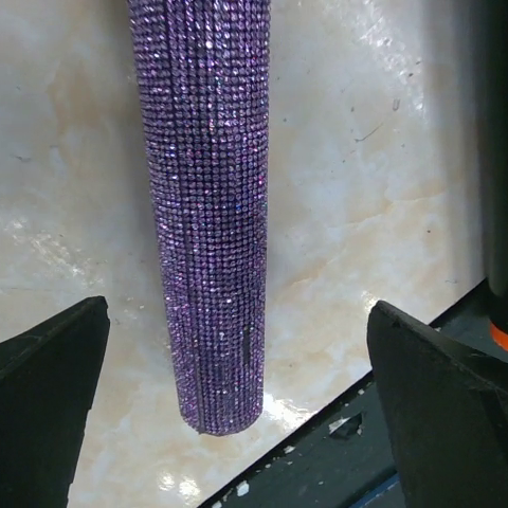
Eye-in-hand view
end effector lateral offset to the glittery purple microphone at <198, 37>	left by 0.9cm
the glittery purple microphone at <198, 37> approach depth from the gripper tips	3.9cm
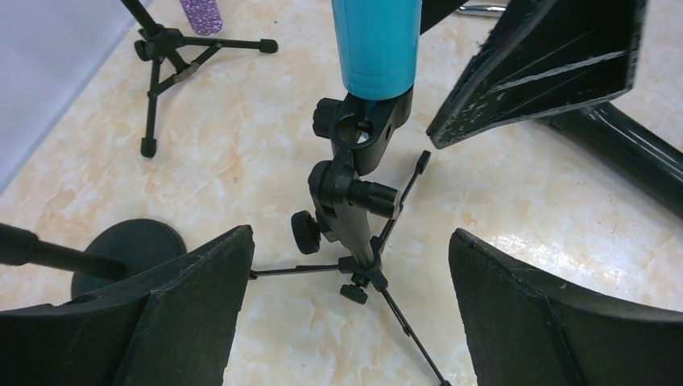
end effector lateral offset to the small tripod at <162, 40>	left by 19.5cm
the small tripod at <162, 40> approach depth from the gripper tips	27.5cm
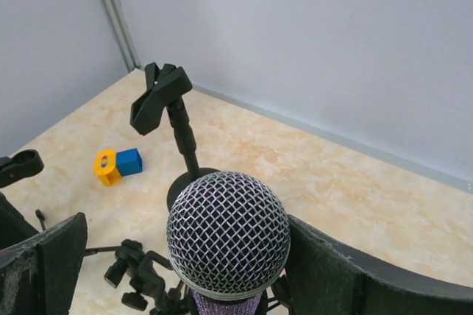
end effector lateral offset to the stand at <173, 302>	left by 0.7cm
